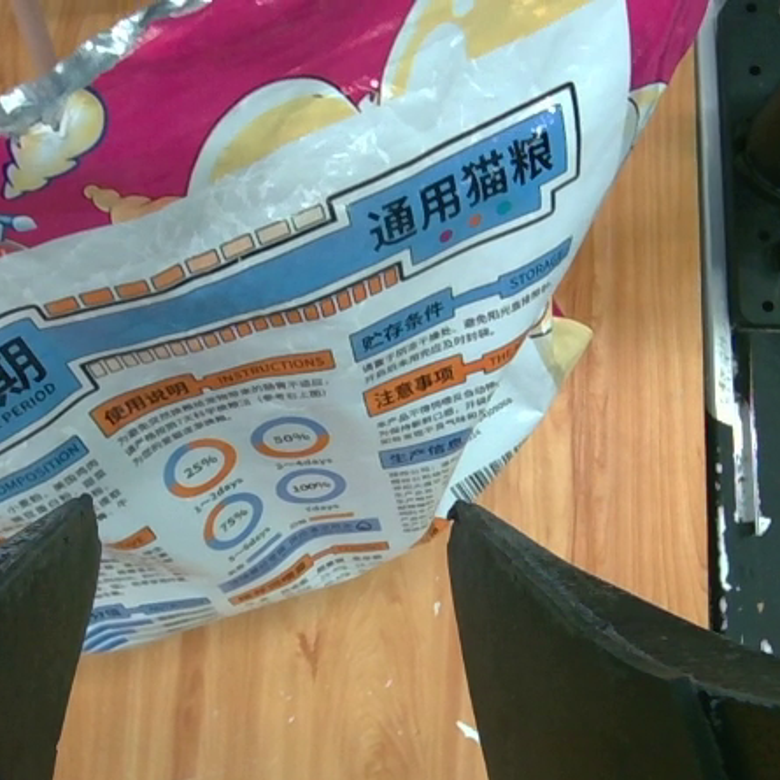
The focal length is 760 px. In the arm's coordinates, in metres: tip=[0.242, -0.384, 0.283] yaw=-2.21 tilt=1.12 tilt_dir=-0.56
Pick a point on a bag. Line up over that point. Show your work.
Bag: at (223, 333)
Where the gripper would land: (336, 559)
Offset right in the picture: about -0.019 m
Offset up in the picture: about 0.051 m
Picture right, in the arm's axes = (cos(yaw), sin(yaw)) = (cos(-2.21), sin(-2.21)) = (-0.597, -0.803)
Picture up, in the arm's axes = (-sin(yaw), cos(yaw)) = (0.803, -0.597)
Move = offset right * picture right + offset up * picture up = -0.019 * (-0.597, -0.803) + 0.051 * (0.803, -0.597) = (0.052, -0.015) m
New position = tip + move = (0.242, -0.384) + (0.052, -0.015) = (0.294, -0.399) m
Distance to move = sqrt(0.052^2 + (-0.015)^2) = 0.054 m
Lined up before moving (within 0.02 m)? 0.054 >= 0.02, so no
